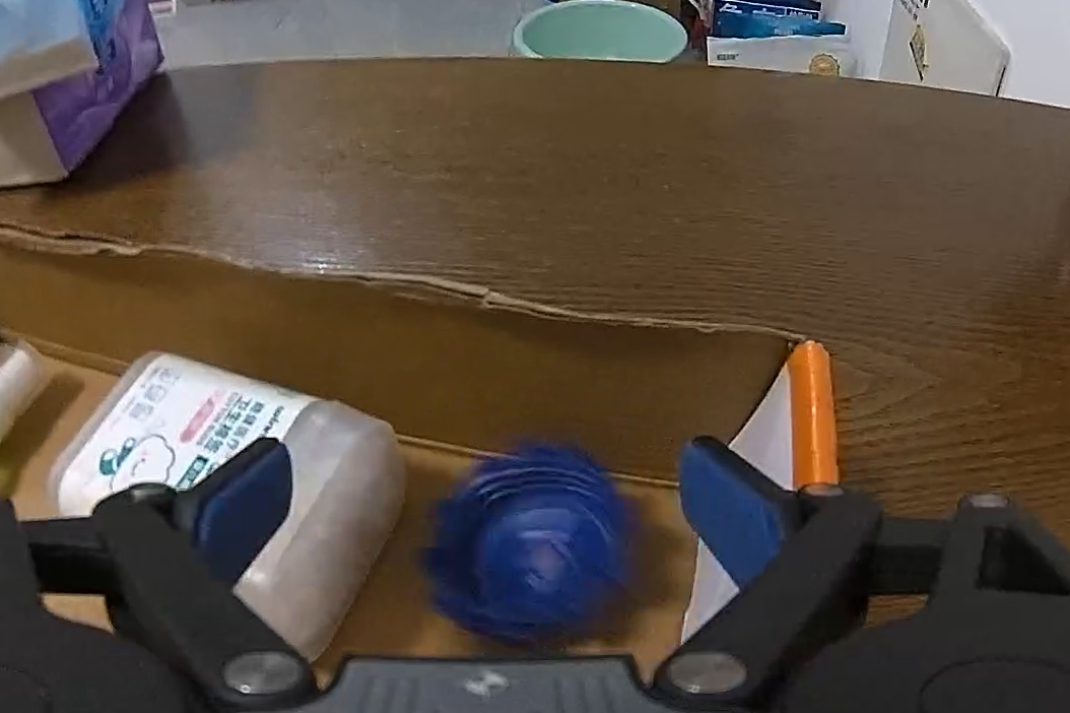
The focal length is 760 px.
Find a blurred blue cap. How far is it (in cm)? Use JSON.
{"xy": [533, 552], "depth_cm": 17.7}
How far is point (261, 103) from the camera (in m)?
0.396
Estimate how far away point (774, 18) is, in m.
1.497
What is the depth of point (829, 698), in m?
0.050
